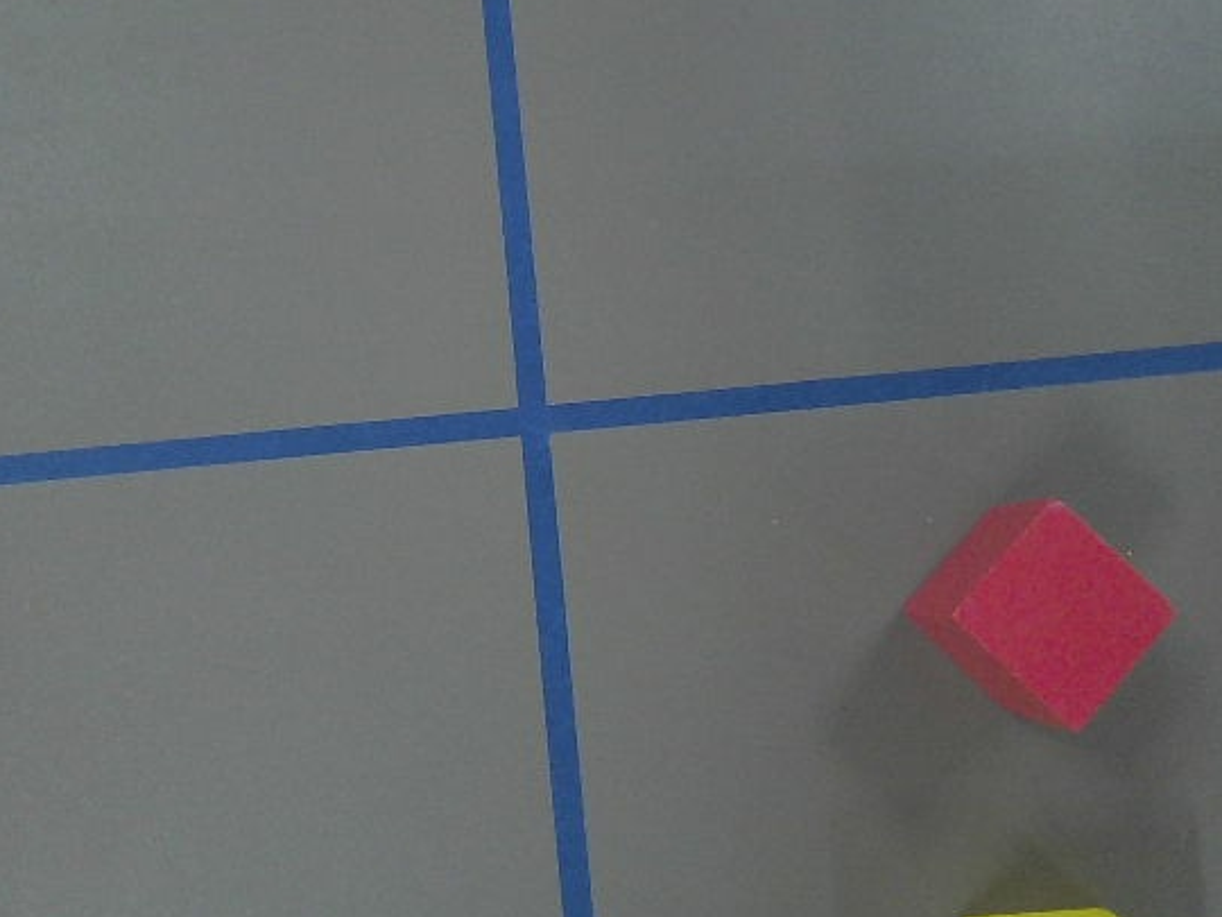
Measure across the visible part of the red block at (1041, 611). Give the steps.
Physical size ≈ 6.2 cm
Edges: (964, 541), (1118, 681)
Size in pixels = √((1118 - 964)² + (681 - 541)²) = 208 px
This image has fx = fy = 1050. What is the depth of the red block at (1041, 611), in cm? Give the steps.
Depth = focal length × physical size / size in pixels = 1050 × 6.2 / 208 = 31.3 cm
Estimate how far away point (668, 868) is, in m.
0.351
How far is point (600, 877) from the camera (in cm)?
35.0
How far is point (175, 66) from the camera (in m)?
0.383
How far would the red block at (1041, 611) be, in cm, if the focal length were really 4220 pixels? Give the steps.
Depth = focal length × physical size / size in pixels = 4220 × 6.2 / 208 = 125.8 cm
